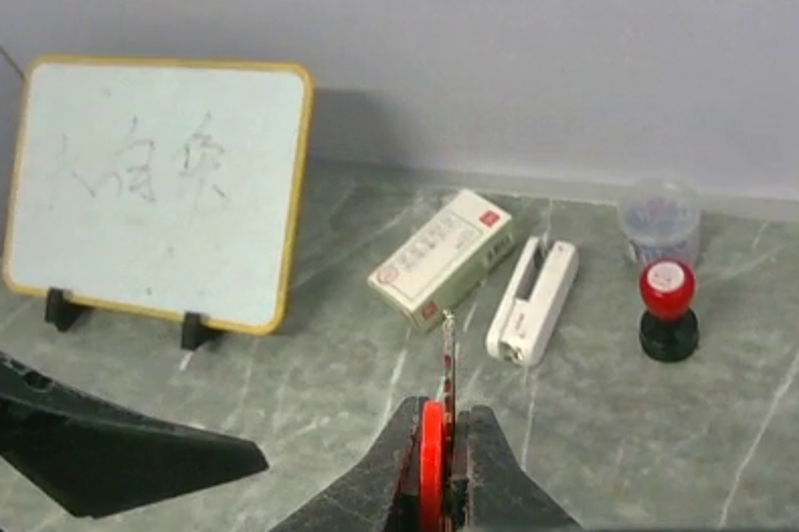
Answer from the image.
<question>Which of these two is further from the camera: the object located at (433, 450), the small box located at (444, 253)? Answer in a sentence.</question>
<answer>The small box is the more distant one.</answer>
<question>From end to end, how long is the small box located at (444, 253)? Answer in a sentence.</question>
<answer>My estimate is 114 mm.</answer>
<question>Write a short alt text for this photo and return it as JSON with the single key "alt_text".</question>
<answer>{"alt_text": "A robot gripper over a grey marbled surface with a small whiteboard, a box, a white stapler, a red-topped stamp and a clear plastic cup."}</answer>
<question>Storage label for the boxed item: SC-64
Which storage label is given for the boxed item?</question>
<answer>SC-64</answer>
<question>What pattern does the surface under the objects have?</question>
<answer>It has a grey marbled pattern with pale, light-coloured veins.</answer>
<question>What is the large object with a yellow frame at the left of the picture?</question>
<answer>It is a small whiteboard standing on black feet.</answer>
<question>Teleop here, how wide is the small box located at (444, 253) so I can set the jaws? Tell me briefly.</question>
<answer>Close to 63 mm.</answer>
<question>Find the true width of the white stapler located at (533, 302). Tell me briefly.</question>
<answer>Close to 43 mm.</answer>
